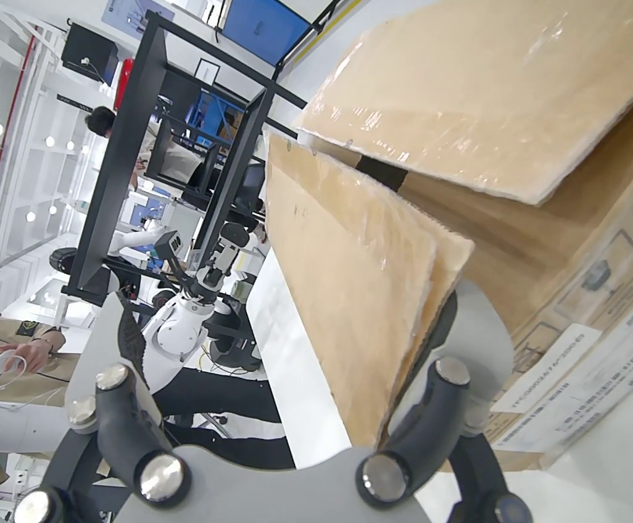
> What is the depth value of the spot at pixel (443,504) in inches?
The estimated depth of the spot at pixel (443,504) from the camera is 10.1 inches.
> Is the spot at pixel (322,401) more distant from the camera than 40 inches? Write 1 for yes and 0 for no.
0
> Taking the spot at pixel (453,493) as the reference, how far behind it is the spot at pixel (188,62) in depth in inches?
Subtracting the depth of the spot at pixel (453,493) from that of the spot at pixel (188,62) gives 118.0 inches.
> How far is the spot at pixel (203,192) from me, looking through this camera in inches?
The estimated depth of the spot at pixel (203,192) from the camera is 69.0 inches.
